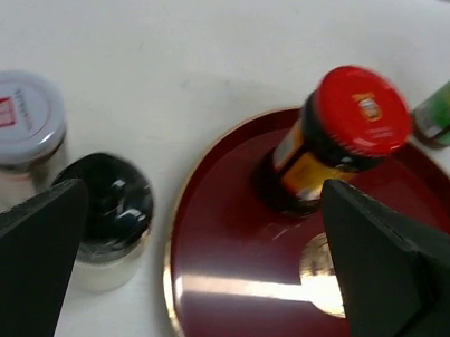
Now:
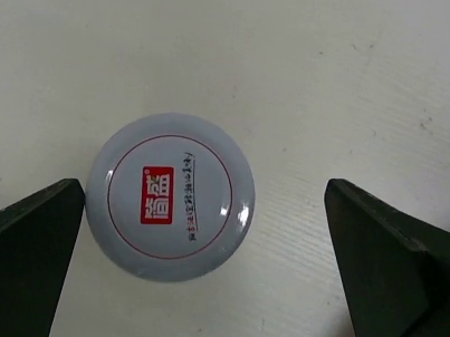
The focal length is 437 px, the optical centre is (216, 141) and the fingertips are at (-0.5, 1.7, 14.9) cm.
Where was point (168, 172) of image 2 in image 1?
[7, 99]
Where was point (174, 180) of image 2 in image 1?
[12, 103]
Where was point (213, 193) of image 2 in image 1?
[38, 107]
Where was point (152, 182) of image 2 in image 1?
out of view
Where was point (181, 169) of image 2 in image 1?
[15, 97]
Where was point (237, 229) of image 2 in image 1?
[55, 123]
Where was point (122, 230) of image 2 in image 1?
out of view
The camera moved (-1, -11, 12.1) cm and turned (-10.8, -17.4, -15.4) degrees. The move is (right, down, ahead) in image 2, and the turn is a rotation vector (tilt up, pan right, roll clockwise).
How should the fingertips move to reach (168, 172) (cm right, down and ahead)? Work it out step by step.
In image 1: (7, 99)
Lens distortion: small
Without the rotation = (7, 99) rotated by (10.8, 17.4, 15.4) degrees = (175, -14)
Parallax in y = -14 - 172 = -186 px
Pixels from centre = -14 - 141 = -155 px
Depth = (focal length * move down - pixels from centre * move ahead) / parallax = (437 * (-11) - (-155) * 12.1) / (-186) = (-4807 - (-1875.5)) / (-186) = -2931.5 / (-186) = 15.8 cm
Right of the camera = (x - centre x) * depth / focal length = (168 - 216) * 15.8 / 437 = -1.7 cm
Down from the camera = (y - centre y) * depth / focal length = (172 - 141) * 15.8 / 437 = 1.1 cm
From the fingertips = (right, down, depth) - fingertips = (-1.7, 1.1, 15.8) - (-0.5, 1.7, 14.9) = (-1.2, -0.6, 0.9) cm
Between the fingers? maybe
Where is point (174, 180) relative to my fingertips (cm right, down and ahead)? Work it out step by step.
In image 1: (12, 103)
Lens distortion: small
Without the rotation = (12, 103) rotated by (10.8, 17.4, 15.4) degrees = (178, -9)
Parallax in y = -9 - 180 = -189 px
Pixels from centre = -9 - 141 = -150 px
Depth = (focal length * move down - pixels from centre * move ahead) / parallax = (437 * (-11) - (-150) * 12.1) / (-189) = (-4807 - (-1815)) / (-189) = -2992 / (-189) = 15.8 cm
Right of the camera = (x - centre x) * depth / focal length = (174 - 216) * 15.8 / 437 = -1.5 cm
Down from the camera = (y - centre y) * depth / focal length = (180 - 141) * 15.8 / 437 = 1.4 cm
From the fingertips = (right, down, depth) - fingertips = (-1.5, 1.4, 15.8) - (-0.5, 1.7, 14.9) = (-1.0, -0.3, 0.9) cm
Between the fingers? maybe
